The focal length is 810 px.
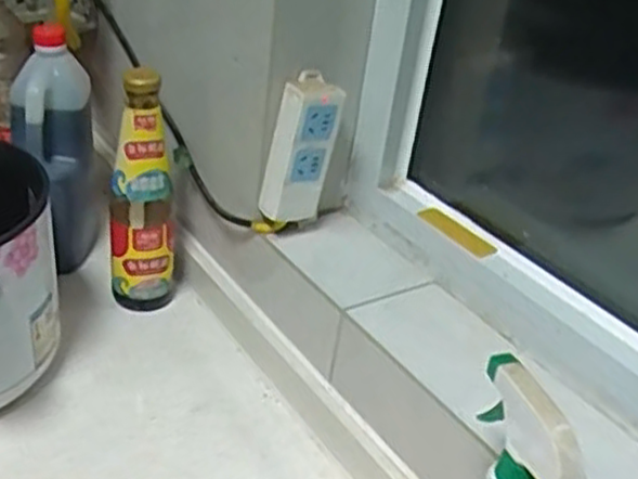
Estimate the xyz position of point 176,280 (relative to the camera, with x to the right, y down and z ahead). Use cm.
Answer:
(-16.6, 4.7, 92.5)

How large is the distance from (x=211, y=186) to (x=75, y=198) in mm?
231

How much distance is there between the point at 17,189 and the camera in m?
0.88

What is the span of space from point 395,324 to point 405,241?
12.8cm

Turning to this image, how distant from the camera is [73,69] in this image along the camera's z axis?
0.94 meters

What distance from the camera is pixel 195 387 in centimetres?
80.7

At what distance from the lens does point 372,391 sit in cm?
72.3

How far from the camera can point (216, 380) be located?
82.0 centimetres

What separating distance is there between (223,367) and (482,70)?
399 millimetres

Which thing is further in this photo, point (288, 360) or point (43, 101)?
point (43, 101)

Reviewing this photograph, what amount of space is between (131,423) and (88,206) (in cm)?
37.7

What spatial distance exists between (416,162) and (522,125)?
0.610ft

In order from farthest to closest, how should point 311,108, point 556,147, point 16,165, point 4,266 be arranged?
point 556,147, point 16,165, point 311,108, point 4,266

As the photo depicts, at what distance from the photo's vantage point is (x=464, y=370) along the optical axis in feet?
2.15

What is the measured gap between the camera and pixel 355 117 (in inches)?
31.92

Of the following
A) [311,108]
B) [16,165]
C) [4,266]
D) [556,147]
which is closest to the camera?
[4,266]

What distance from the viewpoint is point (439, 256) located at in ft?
2.53

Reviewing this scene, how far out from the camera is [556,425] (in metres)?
0.46

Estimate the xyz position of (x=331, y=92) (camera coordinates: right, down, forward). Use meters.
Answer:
(0.010, -0.131, 0.743)

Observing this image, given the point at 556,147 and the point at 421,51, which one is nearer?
the point at 421,51

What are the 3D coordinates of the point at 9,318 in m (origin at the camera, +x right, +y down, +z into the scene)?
(-0.270, 0.068, 0.671)

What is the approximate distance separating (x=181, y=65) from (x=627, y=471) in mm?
834

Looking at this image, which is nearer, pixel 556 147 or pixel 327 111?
pixel 327 111
